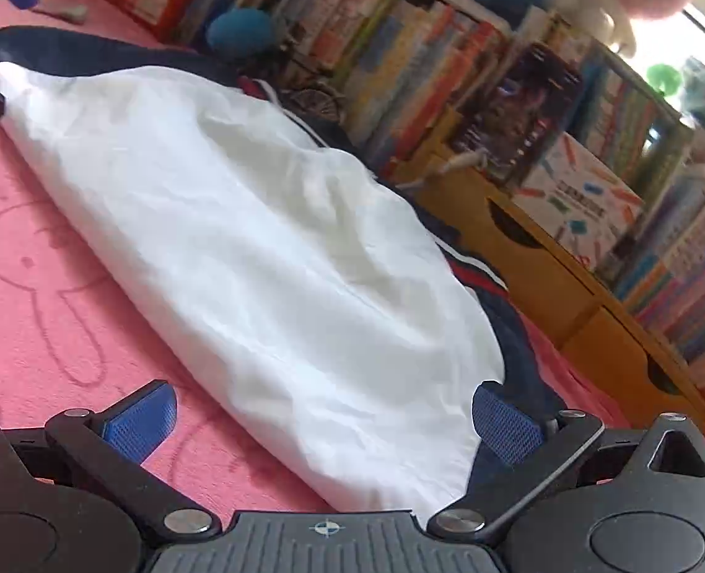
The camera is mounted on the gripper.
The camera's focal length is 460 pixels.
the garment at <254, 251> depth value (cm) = 21.2
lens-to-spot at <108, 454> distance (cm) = 7.1
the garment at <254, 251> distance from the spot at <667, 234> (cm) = 42.7
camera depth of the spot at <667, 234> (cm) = 40.6
